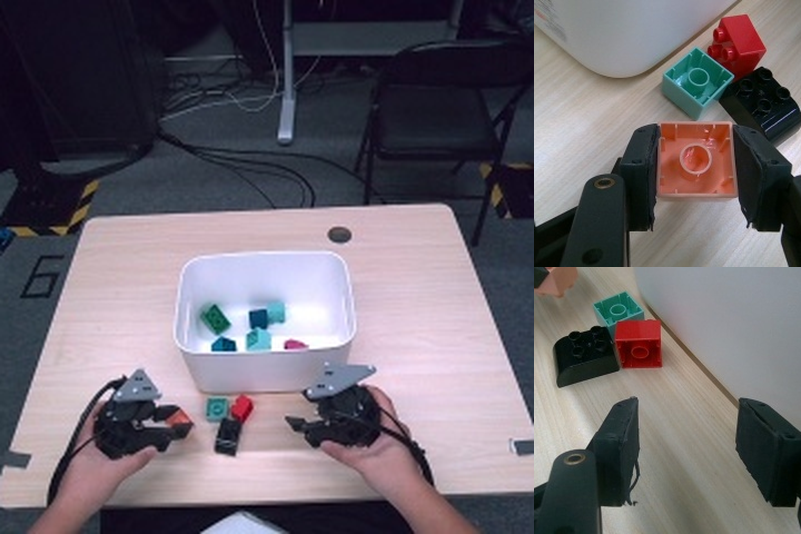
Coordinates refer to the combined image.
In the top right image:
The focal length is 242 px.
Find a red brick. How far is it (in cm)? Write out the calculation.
Position in the image: (736, 42)
Edges: (719, 26), (756, 64)
Span in the image = √((756 − 719)² + (64 − 26)²) = 53 px
Real span ≈ 3.4 cm
Depth = focal length × real span / span in the image = 242 × 3.4 / 53 = 15.5 cm
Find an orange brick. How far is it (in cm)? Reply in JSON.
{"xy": [695, 161], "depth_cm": 9.7}
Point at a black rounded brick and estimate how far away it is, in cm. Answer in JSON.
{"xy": [763, 102], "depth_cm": 14.4}
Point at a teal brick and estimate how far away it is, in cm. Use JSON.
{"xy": [698, 81], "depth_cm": 15.3}
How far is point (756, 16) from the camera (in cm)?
20.4
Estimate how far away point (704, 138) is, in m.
0.10
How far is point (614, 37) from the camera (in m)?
0.12
